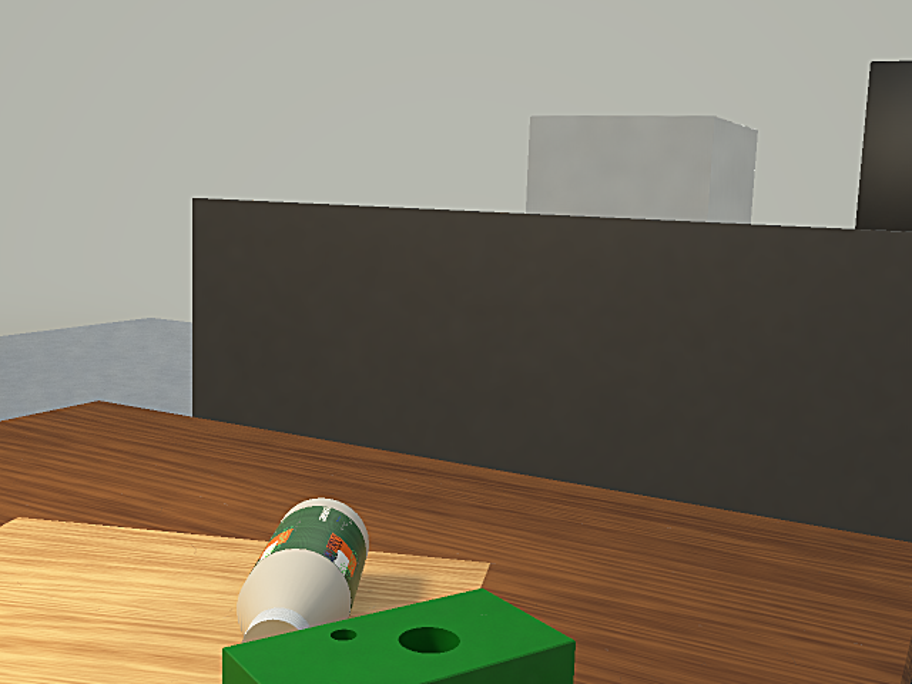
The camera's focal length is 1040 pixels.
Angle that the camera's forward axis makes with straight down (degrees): 82°
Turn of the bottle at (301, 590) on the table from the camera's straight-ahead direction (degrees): 1°
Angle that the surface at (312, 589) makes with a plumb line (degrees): 48°
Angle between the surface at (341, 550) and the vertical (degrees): 45°
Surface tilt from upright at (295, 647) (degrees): 90°
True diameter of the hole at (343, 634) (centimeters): 0.9 cm
